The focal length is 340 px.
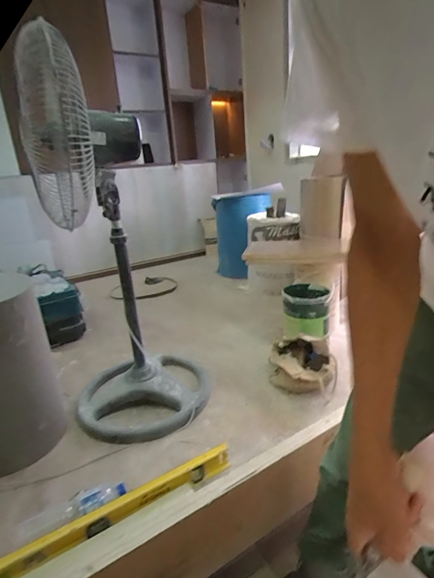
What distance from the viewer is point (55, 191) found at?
868 millimetres

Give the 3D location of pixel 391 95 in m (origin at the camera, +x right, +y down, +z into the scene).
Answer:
(0.109, -0.121, 0.211)

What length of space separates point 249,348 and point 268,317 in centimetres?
23.8

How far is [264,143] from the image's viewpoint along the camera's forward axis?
261.9 centimetres

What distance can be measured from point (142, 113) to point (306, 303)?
6.601ft

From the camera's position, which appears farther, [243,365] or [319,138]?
[243,365]

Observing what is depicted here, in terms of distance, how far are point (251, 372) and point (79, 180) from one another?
0.787 metres

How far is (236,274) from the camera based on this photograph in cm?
204.5

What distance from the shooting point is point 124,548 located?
597mm

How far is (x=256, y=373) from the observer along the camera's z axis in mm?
1137

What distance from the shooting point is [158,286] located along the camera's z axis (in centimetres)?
215.5

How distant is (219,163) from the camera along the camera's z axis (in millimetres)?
2797

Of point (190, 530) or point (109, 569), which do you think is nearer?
point (109, 569)

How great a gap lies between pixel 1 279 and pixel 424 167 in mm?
1102

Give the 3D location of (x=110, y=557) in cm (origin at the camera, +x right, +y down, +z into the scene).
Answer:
(-18.5, 46.8, 58.7)

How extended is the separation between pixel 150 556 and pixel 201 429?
0.323 metres

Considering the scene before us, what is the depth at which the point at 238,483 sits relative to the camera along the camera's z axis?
693 millimetres

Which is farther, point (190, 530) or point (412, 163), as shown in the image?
point (190, 530)

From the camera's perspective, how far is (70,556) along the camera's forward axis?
2.006 ft

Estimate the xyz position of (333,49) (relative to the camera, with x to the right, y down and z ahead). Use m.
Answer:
(0.077, -0.160, 0.225)

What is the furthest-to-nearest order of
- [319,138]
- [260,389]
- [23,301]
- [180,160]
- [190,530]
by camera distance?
[180,160] → [260,389] → [23,301] → [190,530] → [319,138]

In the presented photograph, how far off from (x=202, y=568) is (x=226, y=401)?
0.393 metres

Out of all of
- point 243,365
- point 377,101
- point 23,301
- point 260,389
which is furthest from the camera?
point 243,365
